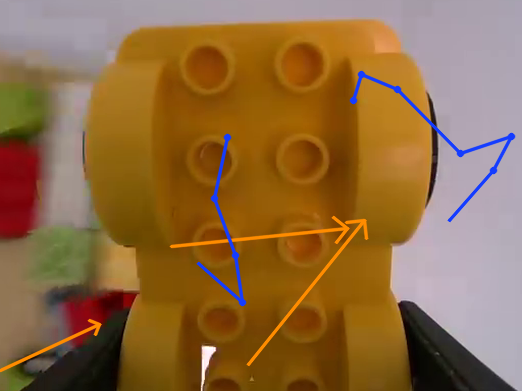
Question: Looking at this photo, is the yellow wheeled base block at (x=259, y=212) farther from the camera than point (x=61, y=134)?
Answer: No

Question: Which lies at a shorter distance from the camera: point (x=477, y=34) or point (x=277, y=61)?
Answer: Point (x=277, y=61)

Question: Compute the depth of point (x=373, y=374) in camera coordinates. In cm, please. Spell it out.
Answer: Six centimetres

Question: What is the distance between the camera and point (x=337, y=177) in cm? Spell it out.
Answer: Seven centimetres

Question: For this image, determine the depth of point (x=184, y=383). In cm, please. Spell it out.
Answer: Eight centimetres

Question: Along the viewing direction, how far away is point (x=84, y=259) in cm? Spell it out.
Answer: Twenty-five centimetres

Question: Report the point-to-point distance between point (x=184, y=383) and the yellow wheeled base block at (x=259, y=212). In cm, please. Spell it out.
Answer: Four centimetres

